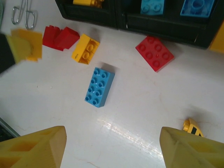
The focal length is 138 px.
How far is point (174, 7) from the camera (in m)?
0.19
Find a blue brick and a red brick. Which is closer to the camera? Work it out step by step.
Blue brick: pixel (100, 86), depth ≈ 22.8 cm
Red brick: pixel (154, 52), depth ≈ 19.2 cm
Compare the depths: 19.2 < 22.8
Closer to the camera: red brick
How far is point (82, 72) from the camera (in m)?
0.27
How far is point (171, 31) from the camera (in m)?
0.17
